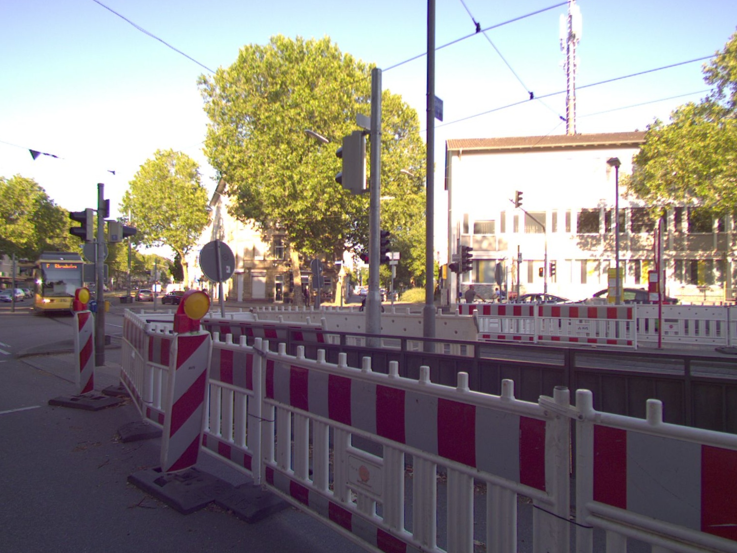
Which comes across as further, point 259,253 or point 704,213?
point 259,253

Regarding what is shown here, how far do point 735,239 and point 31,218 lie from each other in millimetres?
78197

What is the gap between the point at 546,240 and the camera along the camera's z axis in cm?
3056

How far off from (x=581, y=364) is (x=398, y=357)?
11.9ft

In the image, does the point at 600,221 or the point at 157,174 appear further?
the point at 157,174

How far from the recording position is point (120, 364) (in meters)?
8.88

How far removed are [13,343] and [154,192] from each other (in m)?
49.1

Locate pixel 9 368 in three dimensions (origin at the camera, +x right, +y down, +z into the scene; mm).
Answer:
(-6464, 1606, 8445)

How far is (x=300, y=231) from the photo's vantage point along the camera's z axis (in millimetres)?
46092

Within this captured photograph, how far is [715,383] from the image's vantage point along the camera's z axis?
7973 millimetres

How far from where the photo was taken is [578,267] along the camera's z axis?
3781cm

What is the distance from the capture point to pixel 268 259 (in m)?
52.9

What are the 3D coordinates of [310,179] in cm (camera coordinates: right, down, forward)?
(-471, -761, 3927)

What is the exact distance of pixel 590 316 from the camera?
11410 mm

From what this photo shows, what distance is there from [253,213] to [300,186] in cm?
398

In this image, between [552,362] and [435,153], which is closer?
[435,153]

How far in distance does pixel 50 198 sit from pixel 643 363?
263 feet

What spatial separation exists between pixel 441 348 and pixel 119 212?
64952mm

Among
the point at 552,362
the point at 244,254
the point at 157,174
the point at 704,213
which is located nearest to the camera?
the point at 552,362

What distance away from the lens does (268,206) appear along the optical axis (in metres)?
34.9

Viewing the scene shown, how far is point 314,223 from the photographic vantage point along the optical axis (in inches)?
1632

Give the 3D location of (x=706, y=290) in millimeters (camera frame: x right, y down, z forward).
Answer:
(24106, 984, 36209)

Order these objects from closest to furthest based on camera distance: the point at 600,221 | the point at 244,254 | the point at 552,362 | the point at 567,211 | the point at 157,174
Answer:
1. the point at 552,362
2. the point at 600,221
3. the point at 567,211
4. the point at 244,254
5. the point at 157,174
